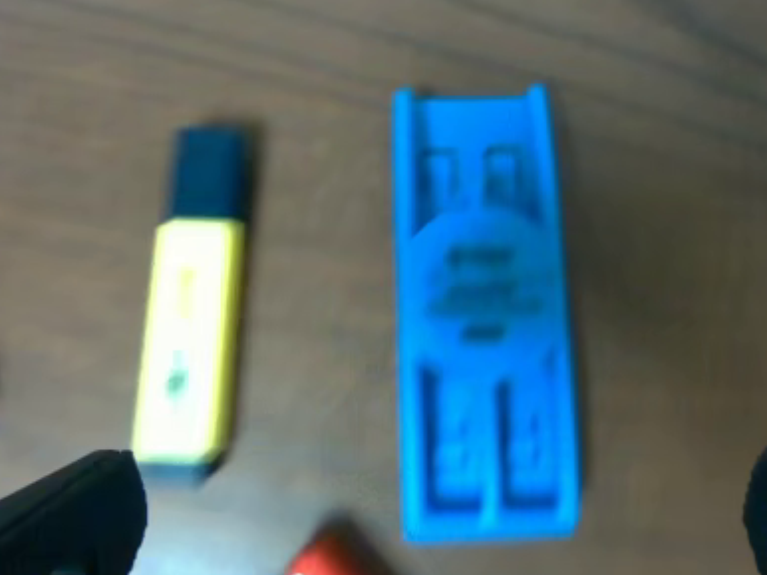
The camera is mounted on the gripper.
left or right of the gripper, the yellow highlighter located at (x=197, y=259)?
Left.
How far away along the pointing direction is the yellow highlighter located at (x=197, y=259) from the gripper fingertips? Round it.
12 cm.
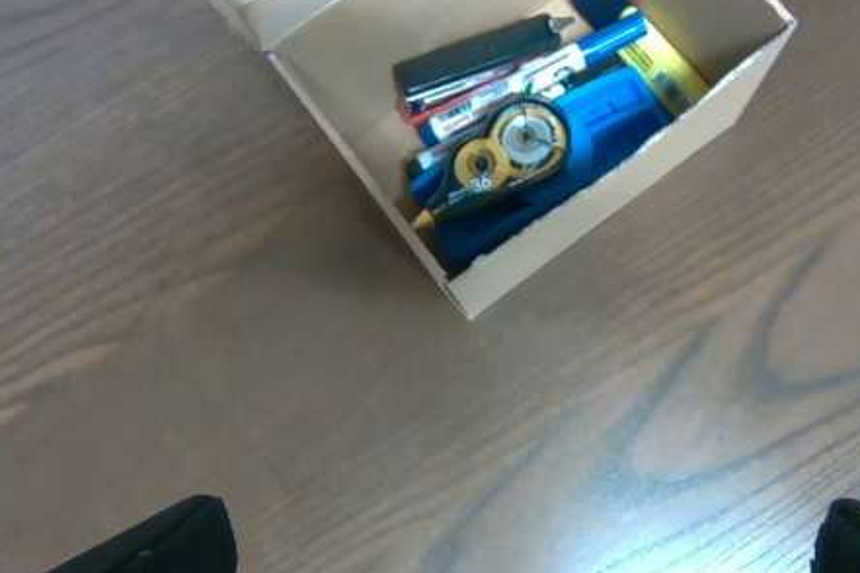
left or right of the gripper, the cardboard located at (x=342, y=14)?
Left.
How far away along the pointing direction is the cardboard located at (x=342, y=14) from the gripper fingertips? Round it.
25 cm.
